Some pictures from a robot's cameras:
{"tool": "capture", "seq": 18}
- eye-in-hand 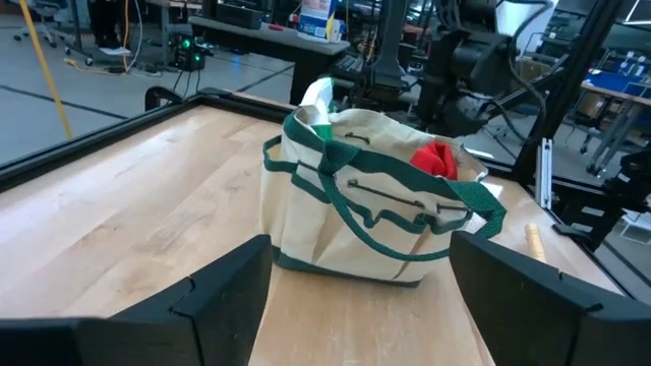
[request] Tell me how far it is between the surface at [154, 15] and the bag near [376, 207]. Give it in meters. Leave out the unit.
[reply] 5.275
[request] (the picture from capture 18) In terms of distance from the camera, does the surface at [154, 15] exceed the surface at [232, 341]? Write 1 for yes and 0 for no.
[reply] 1
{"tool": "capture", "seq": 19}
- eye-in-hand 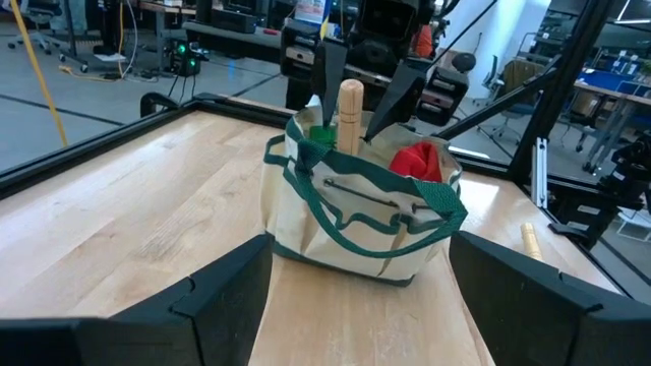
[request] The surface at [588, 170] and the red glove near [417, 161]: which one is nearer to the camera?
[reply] red glove near [417, 161]
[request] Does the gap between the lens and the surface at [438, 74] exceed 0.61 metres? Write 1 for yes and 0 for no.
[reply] 0
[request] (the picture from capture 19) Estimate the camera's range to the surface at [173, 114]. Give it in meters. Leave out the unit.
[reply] 0.641
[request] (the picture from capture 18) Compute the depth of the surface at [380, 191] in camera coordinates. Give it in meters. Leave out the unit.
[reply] 0.249
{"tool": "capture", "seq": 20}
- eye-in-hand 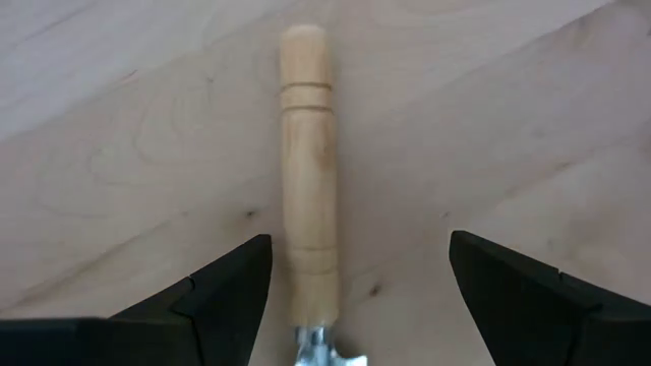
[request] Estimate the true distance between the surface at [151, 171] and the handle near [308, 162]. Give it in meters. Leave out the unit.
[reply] 0.053
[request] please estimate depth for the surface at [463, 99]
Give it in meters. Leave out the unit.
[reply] 0.113
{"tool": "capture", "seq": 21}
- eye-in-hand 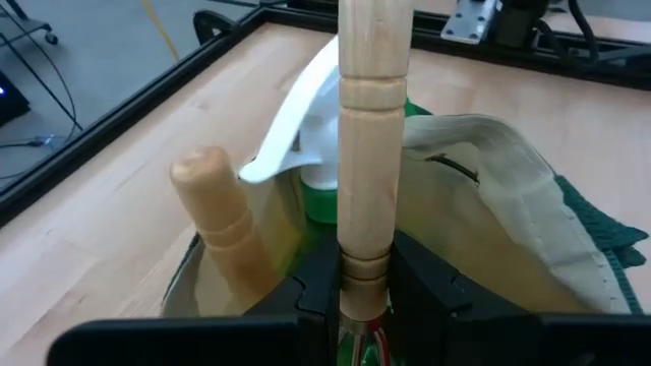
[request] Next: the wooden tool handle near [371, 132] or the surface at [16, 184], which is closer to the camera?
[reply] wooden tool handle near [371, 132]
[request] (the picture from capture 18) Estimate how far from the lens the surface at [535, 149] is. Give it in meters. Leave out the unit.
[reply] 0.690
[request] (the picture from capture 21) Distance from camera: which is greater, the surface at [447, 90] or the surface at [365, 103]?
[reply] surface at [447, 90]
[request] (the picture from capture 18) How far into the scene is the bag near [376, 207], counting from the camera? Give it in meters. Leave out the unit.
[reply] 0.254
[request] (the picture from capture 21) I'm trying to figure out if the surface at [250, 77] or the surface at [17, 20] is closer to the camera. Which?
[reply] surface at [250, 77]
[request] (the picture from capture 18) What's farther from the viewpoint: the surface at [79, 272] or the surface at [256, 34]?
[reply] surface at [256, 34]
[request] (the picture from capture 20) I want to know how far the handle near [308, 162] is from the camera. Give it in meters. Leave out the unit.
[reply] 0.099
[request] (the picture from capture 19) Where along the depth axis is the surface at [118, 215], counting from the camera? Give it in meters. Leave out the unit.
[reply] 0.359
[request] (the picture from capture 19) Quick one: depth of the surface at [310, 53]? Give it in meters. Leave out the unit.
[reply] 0.320
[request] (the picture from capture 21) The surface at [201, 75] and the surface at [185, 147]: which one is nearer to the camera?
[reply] surface at [185, 147]
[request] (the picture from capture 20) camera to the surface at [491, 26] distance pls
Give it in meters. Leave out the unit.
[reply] 0.113
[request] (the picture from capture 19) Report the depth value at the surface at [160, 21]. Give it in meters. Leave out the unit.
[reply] 4.354
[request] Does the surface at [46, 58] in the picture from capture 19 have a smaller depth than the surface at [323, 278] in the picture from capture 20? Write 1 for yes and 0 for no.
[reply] 0
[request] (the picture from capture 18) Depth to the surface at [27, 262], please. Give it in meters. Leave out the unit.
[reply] 0.271
